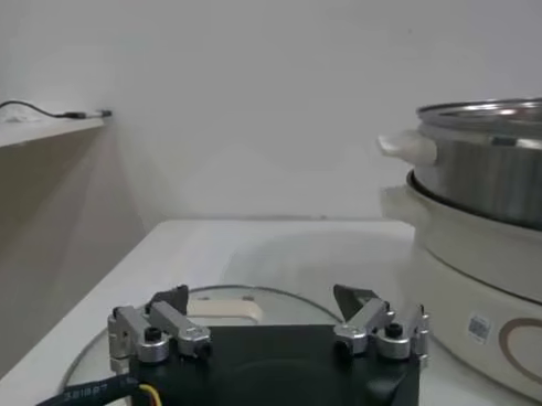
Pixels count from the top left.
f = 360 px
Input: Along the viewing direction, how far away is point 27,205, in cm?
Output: Roughly 73.2 cm.
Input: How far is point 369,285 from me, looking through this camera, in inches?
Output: That's 18.8 in.
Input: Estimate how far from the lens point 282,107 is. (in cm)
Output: Maybe 64.4 cm.
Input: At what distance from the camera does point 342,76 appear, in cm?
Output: Estimated at 62.2 cm.
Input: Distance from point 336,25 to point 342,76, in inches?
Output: Just about 3.2 in.
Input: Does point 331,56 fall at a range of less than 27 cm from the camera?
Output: no
